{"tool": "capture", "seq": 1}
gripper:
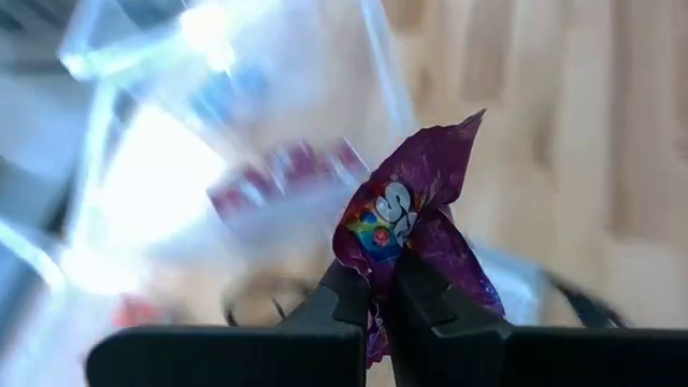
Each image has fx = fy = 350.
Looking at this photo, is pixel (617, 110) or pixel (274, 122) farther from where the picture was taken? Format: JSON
{"result": "pixel (274, 122)"}
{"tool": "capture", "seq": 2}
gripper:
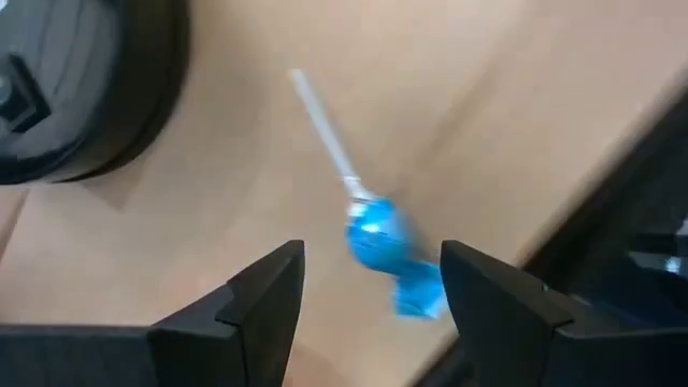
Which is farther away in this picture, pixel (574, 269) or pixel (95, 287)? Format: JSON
{"result": "pixel (95, 287)"}
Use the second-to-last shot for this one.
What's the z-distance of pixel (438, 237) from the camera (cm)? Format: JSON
{"result_cm": 10.1}
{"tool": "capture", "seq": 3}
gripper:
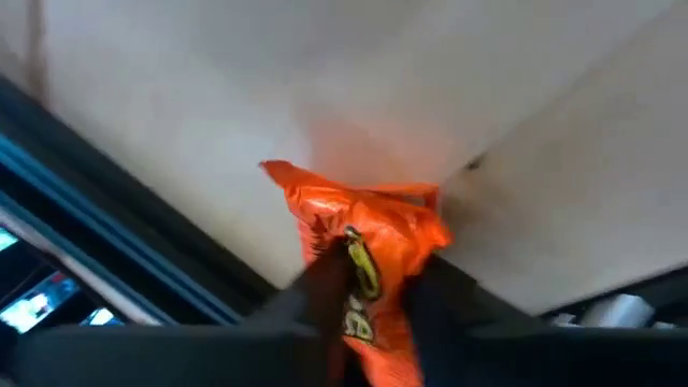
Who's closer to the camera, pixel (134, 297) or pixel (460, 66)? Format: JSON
{"result": "pixel (460, 66)"}
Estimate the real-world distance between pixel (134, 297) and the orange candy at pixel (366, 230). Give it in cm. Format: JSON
{"result_cm": 14.7}
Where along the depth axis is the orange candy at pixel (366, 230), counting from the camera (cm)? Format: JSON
{"result_cm": 8.2}
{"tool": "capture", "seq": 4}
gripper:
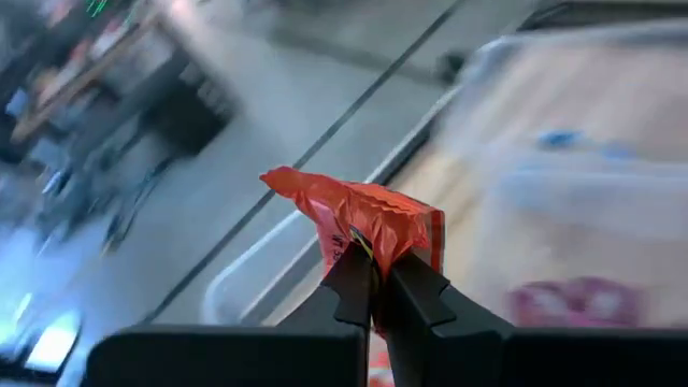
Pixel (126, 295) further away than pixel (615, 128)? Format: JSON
{"result": true}
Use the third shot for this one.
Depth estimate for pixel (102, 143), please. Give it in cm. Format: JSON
{"result_cm": 14.4}
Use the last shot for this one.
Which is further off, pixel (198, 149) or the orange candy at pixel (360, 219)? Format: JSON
{"result": "pixel (198, 149)"}
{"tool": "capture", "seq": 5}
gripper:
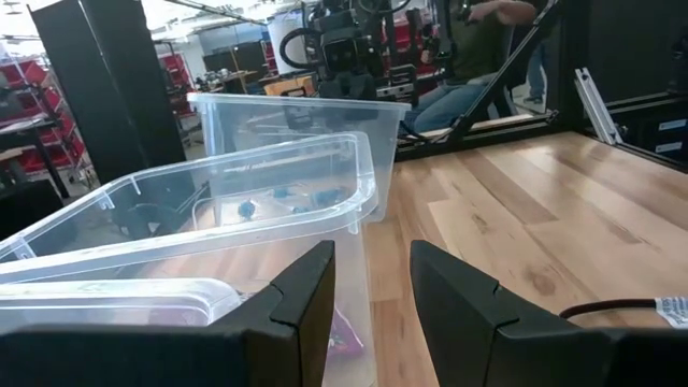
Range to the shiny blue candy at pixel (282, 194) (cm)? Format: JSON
{"result_cm": 32.8}
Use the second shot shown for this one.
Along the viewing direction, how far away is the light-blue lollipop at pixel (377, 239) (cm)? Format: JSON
{"result_cm": 11.8}
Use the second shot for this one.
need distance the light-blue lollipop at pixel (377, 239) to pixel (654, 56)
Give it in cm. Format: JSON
{"result_cm": 10.8}
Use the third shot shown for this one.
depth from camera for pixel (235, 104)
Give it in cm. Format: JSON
{"result_cm": 10.6}
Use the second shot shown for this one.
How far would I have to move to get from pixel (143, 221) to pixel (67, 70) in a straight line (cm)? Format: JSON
{"result_cm": 6.6}
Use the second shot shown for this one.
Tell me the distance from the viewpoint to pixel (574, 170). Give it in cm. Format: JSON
{"result_cm": 12.2}
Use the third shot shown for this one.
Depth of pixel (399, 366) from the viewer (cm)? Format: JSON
{"result_cm": 9.3}
